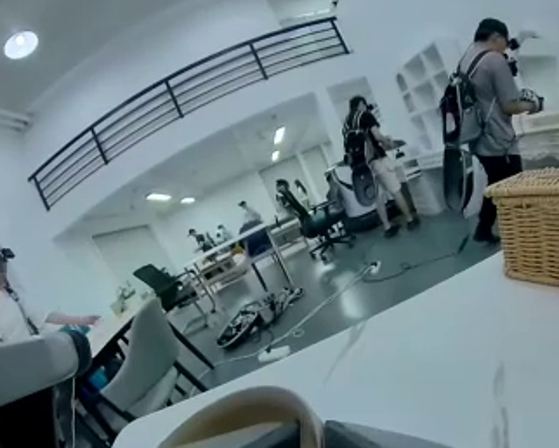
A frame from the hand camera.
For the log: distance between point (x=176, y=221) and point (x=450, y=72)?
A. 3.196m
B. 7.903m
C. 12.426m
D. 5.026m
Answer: D.
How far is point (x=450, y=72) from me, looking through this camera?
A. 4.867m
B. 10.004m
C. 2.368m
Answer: C.
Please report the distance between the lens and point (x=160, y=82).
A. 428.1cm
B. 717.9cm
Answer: A.
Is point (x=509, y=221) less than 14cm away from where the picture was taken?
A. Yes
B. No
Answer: B.
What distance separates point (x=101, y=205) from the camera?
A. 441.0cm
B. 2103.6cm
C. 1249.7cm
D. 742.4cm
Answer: A.
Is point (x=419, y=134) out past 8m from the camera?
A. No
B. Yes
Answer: A.
